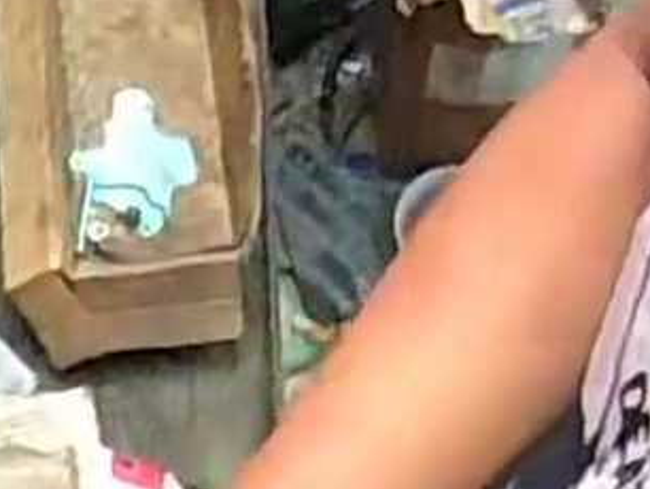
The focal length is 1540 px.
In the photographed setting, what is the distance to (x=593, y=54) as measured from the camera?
48.2cm

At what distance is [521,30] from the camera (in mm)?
1343

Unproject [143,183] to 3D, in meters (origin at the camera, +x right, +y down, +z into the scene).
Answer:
(-0.100, -0.033, 0.844)

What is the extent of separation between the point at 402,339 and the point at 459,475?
0.143 ft

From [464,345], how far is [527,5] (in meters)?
0.944

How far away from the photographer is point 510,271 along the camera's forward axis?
17.94 inches

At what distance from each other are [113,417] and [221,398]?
0.189 ft

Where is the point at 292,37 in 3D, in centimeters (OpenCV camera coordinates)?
(-3.6, -22.9, 169.4)

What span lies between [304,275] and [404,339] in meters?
1.171

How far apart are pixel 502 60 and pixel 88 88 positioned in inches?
26.79

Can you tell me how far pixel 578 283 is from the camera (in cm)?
44.8

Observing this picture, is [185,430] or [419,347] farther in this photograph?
[185,430]

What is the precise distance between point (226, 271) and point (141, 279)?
0.044 metres

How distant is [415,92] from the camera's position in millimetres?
1725

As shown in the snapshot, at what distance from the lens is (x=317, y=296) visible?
1627mm

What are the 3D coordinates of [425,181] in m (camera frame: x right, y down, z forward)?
(0.108, -0.068, 1.676)

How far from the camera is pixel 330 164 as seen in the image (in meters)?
1.620

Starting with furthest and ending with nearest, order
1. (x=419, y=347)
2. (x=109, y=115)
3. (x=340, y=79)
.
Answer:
(x=340, y=79) → (x=109, y=115) → (x=419, y=347)

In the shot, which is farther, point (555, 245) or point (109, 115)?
point (109, 115)

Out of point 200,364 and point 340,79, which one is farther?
point 340,79

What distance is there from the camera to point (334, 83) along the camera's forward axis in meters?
1.721

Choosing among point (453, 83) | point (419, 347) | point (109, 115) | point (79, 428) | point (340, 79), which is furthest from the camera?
point (340, 79)

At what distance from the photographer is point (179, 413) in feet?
2.628
